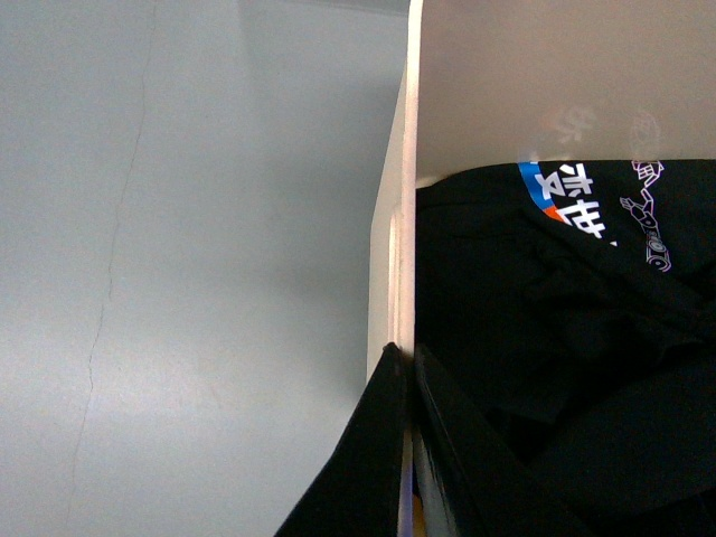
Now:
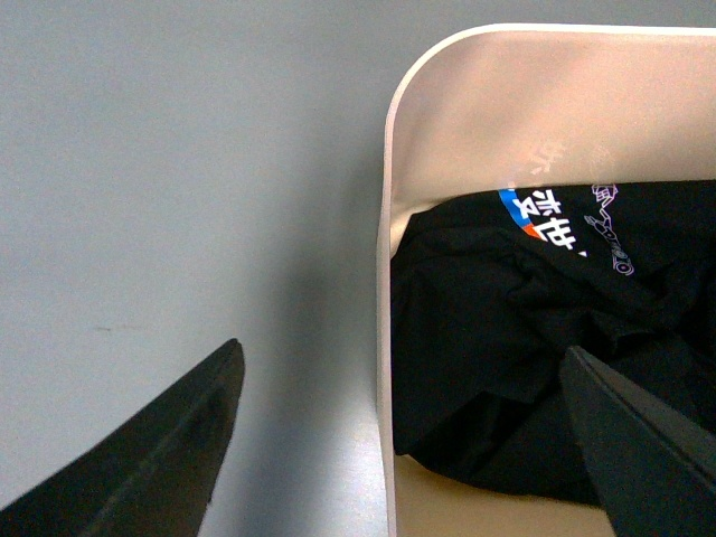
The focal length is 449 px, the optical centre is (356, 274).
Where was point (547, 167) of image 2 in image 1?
[578, 136]
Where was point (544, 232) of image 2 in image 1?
[568, 216]
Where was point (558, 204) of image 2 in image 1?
[590, 182]
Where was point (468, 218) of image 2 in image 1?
[482, 197]
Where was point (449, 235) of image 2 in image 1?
[459, 216]
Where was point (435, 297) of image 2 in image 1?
[441, 288]
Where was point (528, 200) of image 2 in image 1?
[554, 176]
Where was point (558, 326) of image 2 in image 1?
[585, 327]
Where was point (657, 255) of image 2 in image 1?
[704, 248]
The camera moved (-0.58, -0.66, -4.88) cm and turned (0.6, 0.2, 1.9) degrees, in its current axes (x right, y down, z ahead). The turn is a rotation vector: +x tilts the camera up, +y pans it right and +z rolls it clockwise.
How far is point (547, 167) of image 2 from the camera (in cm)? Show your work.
Same point in image 1: (578, 136)
Lens distortion: small
With the camera's turn undone = (578, 136) rotated by (-0.6, -0.2, -1.9) degrees = (571, 134)
Disparity in y = 134 − 167 = -33 px
Pixels from centre = 134 − 274 = -140 px
Depth = (focal length × move down − pixels from centre × move ahead) ÷ disparity = (449 × (-0.66) − (-140) × (-4.88)) ÷ (-33) = (-296.34 − 683.2) ÷ (-33) = -979.54 ÷ (-33) = 29.7 cm
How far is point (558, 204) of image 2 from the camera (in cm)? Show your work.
Same point in image 1: (590, 182)
Lens distortion: small
With the camera's turn undone = (590, 182) rotated by (-0.6, -0.2, -1.9) degrees = (584, 179)
Disparity in x = 584 − 558 = 26 px
Pixels from centre = 584 − 356 = 228 px
Depth = (focal length × move right − pixels from centre × move ahead) ÷ disparity = (449 × (-0.58) − 228 × (-4.88)) ÷ 26 = (-260.42 − (-1112.64)) ÷ 26 = 852.22 ÷ 26 = 32.8 cm
